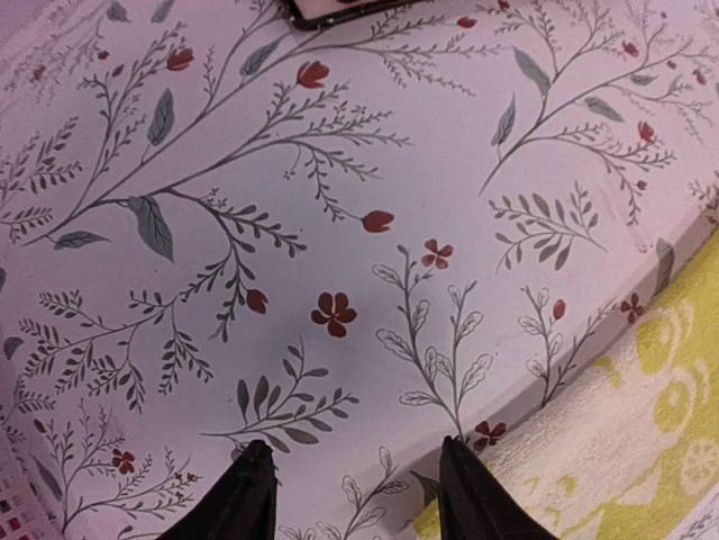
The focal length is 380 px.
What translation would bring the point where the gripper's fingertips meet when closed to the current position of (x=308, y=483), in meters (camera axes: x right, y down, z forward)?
(-0.020, 0.038, 0.045)

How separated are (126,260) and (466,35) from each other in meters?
0.191

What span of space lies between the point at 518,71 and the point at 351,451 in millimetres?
181

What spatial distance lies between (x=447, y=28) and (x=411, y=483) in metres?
0.203

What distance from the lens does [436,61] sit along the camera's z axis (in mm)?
155

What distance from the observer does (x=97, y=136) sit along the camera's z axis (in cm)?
16.3

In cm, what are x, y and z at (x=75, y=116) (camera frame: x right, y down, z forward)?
(-16.0, -8.4, 16.7)

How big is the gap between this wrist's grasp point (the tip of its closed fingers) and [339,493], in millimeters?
61

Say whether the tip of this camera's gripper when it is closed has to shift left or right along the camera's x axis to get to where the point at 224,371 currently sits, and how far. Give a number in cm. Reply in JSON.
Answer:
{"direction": "left", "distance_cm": 5.4}

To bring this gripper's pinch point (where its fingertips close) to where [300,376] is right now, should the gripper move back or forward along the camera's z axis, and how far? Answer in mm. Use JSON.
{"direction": "forward", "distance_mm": 50}

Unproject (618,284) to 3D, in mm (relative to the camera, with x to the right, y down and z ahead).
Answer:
(113, 9, 138)

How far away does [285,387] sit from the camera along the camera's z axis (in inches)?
5.65

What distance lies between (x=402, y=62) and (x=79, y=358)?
20.9cm

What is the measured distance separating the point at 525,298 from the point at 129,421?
181 mm

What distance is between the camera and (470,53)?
15.4 centimetres

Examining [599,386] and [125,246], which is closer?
[599,386]

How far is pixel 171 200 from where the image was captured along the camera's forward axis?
0.155 meters

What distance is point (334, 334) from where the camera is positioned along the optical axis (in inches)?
5.70

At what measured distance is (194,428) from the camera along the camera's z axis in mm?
144

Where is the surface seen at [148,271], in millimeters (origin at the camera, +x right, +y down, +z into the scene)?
(-92, 3, 153)

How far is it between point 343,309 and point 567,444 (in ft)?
0.351

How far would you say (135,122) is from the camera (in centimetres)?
16.2

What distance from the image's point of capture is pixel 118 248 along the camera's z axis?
0.509 feet

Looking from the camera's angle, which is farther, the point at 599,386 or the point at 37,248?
the point at 37,248

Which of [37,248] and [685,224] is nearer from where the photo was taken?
[685,224]
